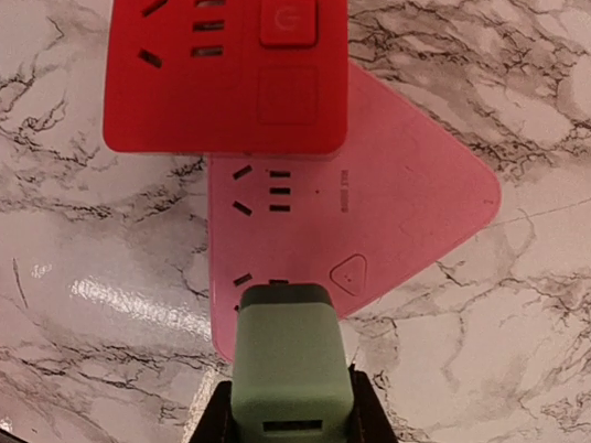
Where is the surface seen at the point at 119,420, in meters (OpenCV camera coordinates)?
(-0.101, 0.118, 0.186)

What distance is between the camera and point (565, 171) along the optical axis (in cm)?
19.2

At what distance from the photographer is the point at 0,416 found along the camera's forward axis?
7.02 inches

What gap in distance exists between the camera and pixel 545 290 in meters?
0.203

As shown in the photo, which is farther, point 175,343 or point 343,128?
point 175,343

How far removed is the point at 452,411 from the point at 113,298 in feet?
0.693

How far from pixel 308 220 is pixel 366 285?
0.034 meters

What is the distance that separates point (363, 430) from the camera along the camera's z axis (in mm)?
71

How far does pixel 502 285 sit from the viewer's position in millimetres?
198

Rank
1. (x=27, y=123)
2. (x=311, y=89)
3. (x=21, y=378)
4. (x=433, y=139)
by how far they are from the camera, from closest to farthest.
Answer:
(x=311, y=89), (x=433, y=139), (x=27, y=123), (x=21, y=378)

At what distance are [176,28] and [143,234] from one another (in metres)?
0.116

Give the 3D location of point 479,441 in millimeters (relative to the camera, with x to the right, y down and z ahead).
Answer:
(130, 155, 217)

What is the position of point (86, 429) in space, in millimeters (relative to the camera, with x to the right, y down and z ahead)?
(-125, 129, 185)

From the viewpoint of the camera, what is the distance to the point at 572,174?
0.193 meters

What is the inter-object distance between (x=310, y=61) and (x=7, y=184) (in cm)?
17.5

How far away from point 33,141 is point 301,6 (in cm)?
15.8

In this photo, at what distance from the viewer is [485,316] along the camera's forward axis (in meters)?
0.199

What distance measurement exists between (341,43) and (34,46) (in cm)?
17.0

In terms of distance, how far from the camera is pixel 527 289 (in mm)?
200

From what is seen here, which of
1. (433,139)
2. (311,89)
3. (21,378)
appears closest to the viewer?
(311,89)

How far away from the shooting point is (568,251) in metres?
0.201

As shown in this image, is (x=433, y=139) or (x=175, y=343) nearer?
(x=433, y=139)

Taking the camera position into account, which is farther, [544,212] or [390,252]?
[544,212]
